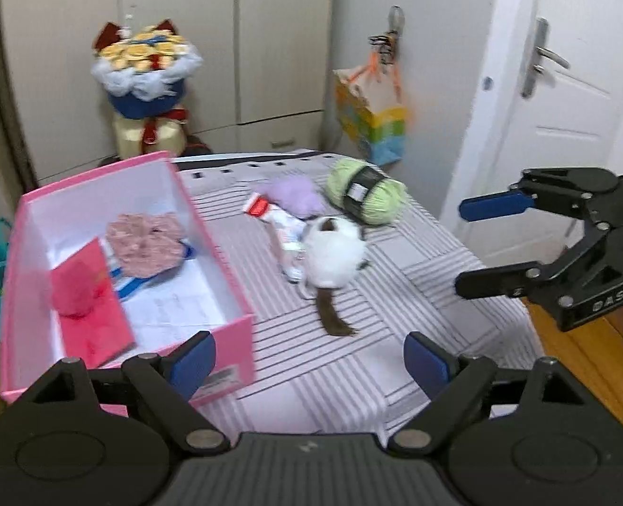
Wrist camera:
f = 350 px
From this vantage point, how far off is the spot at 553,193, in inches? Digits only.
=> 8.2
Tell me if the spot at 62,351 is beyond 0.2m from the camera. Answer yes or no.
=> yes
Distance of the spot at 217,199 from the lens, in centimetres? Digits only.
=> 53.6
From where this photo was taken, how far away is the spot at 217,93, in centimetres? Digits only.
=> 102.5
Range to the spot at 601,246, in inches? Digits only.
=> 6.0
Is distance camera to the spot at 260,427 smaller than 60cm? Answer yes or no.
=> yes
